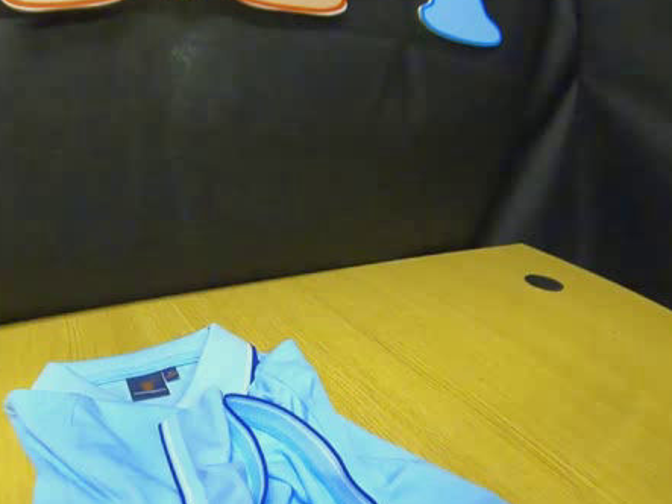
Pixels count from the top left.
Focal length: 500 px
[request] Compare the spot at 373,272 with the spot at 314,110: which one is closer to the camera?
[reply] The spot at 314,110
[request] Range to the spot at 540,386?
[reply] ~0.356 meters
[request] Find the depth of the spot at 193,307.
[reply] ~0.449 meters
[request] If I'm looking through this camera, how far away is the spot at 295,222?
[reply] ~0.509 meters
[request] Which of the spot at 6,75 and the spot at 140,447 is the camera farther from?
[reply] The spot at 6,75
